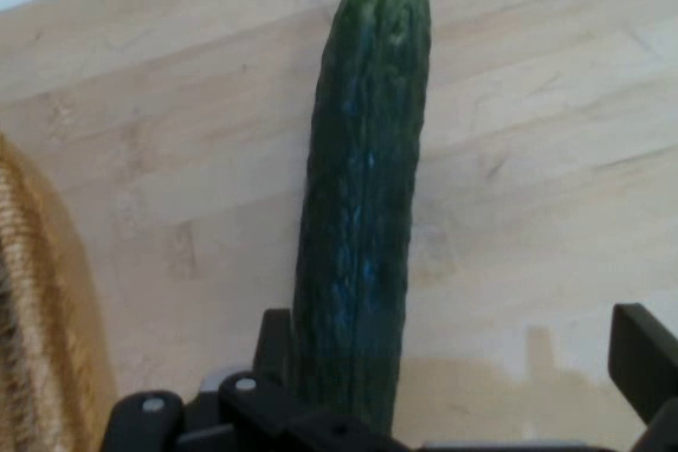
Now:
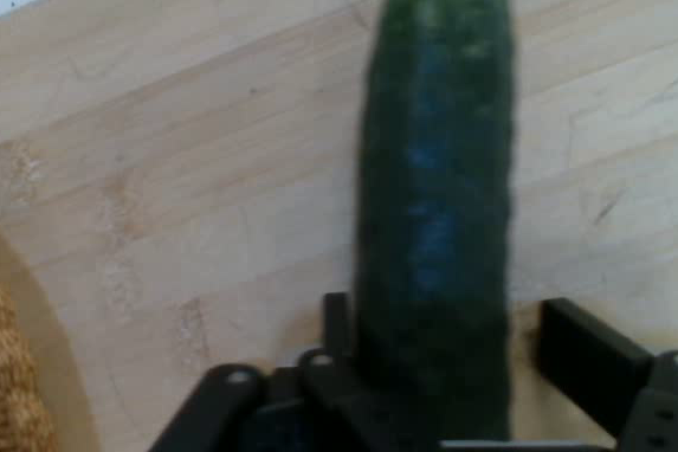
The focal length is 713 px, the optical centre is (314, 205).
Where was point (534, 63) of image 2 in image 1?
[453, 60]
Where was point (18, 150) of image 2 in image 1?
[54, 100]
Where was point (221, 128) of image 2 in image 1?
[217, 93]
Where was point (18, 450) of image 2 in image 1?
[58, 294]
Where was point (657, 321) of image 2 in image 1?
[525, 249]
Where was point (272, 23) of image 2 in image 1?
[261, 16]
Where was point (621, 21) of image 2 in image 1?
[517, 34]
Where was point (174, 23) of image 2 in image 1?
[186, 11]
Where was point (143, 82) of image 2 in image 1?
[158, 54]
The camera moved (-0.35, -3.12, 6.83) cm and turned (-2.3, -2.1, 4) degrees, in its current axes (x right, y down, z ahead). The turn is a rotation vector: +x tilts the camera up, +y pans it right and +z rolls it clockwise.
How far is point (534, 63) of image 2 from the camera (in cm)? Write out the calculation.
Same point in image 1: (453, 60)
Lens distortion: small
With the camera's turn undone = (453, 60) rotated by (2.3, 2.1, -4) degrees = (470, 18)
Shift in x = 470 - 534 = -64 px
Pixels from centre = 470 - 314 = 156 px
Depth = (focal length * move right - pixels from centre * move ahead) / shift = (713 * (-0.35) - 156 * 6.83) / (-64) = (-249.55 - 1065.48) / (-64) = -1315.03 / (-64) = 20.5 cm
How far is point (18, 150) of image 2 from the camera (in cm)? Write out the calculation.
Same point in image 1: (54, 100)
Lens distortion: small
With the camera's turn undone = (54, 100) rotated by (2.3, 2.1, -4) degrees = (74, 90)
Shift in y = 90 - 150 = -60 px
Pixels from centre = 90 - 205 = -115 px
Depth = (focal length * move down - pixels from centre * move ahead) / shift = (713 * (-3.12) - (-115) * 6.83) / (-60) = (-2224.56 - (-785.45)) / (-60) = -1439.11 / (-60) = 24.0 cm
